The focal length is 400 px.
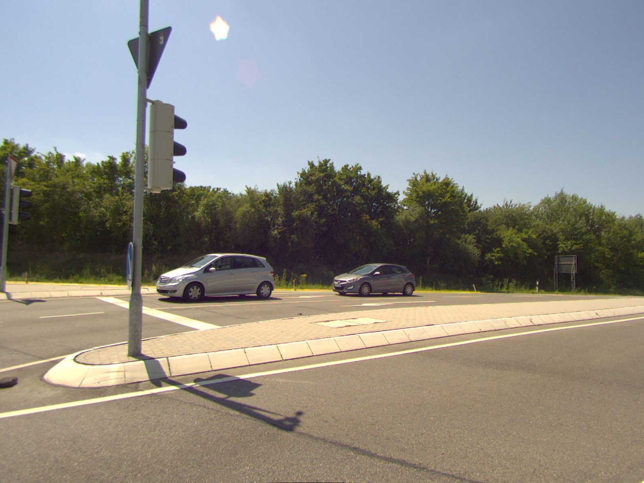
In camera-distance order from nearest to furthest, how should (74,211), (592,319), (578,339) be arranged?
(578,339)
(592,319)
(74,211)

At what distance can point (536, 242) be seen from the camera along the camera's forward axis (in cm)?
4426

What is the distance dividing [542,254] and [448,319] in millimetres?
44860

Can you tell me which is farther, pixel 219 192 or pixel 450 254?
pixel 450 254

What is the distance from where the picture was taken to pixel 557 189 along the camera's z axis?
5306 centimetres

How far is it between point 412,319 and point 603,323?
4915mm

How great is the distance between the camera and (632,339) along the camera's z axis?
7.32 metres

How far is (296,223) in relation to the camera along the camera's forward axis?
1321 inches

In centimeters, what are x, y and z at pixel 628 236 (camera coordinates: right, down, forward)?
(4183, -66, 5508)

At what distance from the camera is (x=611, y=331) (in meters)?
8.19

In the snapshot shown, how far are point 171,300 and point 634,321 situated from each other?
12.7 m

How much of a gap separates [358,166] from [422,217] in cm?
818

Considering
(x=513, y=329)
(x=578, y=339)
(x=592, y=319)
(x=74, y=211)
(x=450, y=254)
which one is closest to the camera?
(x=578, y=339)

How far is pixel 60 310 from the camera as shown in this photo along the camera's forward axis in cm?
962

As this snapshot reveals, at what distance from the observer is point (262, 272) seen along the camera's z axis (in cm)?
1464

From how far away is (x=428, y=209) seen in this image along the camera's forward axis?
131 ft

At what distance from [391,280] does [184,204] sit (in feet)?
67.3

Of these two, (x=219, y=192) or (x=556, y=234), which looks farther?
(x=556, y=234)

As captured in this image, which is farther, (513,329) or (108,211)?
(108,211)

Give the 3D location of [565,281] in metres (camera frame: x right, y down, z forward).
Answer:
(30.44, 4.82, 50.32)

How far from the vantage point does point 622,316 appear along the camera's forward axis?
11.0m

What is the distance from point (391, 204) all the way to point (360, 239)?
5141 mm

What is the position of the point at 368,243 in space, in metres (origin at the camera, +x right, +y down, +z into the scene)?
(4.50, 0.20, 39.13)
